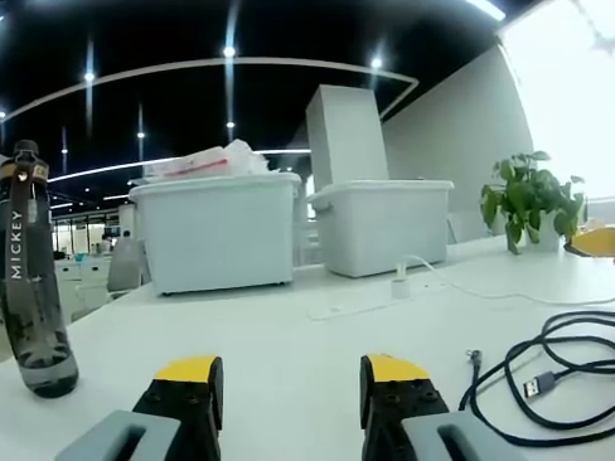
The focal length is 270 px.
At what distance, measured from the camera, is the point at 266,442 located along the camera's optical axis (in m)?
0.132

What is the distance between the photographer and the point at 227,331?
353mm

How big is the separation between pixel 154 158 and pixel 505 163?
526.1 centimetres

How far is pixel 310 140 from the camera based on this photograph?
353.5cm

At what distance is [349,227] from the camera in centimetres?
65.7

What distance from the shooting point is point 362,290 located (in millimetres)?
548

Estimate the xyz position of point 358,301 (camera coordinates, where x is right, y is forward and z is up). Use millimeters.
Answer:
(93, 465, -129)

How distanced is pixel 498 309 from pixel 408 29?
2979mm

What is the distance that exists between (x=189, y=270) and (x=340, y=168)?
254.7 cm

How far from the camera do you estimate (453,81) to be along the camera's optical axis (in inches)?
100.89

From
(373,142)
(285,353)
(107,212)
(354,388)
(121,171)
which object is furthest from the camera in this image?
(107,212)

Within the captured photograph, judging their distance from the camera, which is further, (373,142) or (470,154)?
(373,142)

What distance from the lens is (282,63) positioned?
250.2 cm

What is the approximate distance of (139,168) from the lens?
173.10 inches

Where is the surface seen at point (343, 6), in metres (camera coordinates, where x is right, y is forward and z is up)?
(0.384, 1.861, 2.138)

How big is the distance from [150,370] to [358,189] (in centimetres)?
56.9

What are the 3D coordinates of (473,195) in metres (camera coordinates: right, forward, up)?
(1.904, 2.602, 0.389)

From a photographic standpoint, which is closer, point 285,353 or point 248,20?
point 285,353

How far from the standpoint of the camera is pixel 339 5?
1.845 meters

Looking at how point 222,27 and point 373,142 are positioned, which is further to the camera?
point 373,142

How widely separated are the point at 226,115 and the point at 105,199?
3.653 m

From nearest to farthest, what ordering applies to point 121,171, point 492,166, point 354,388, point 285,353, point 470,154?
point 354,388
point 285,353
point 492,166
point 470,154
point 121,171

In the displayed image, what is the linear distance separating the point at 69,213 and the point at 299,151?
5568mm
